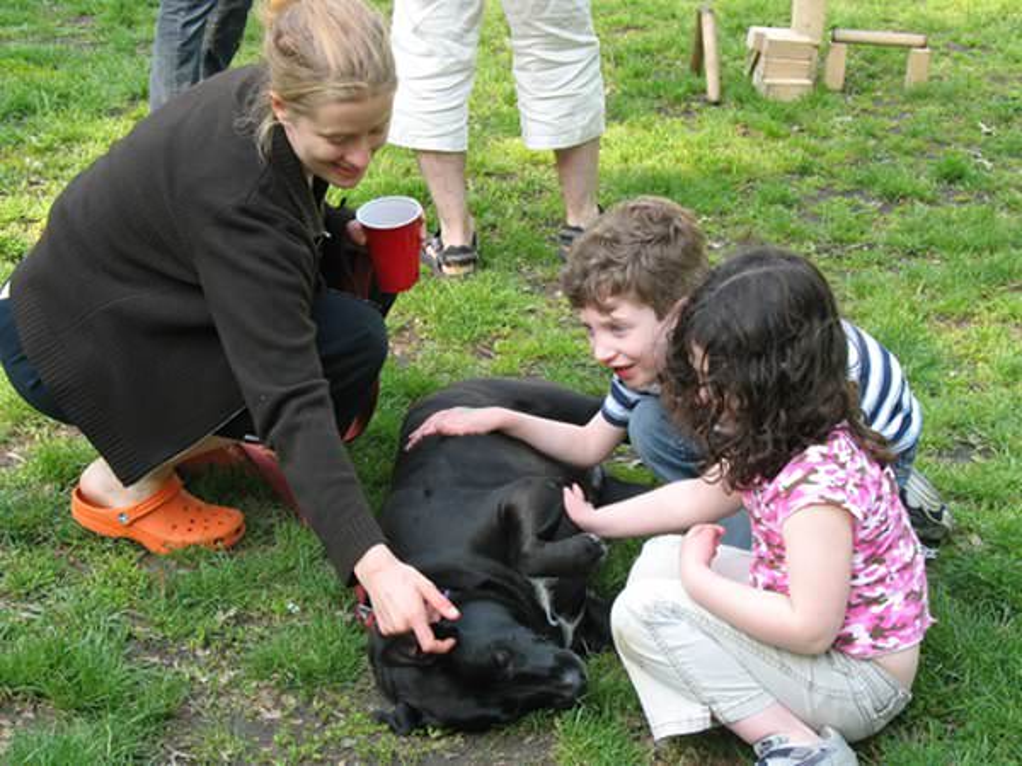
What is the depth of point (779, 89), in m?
7.953
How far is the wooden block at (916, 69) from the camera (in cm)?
819.5
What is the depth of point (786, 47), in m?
7.930
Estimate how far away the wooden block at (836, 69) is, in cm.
818.8
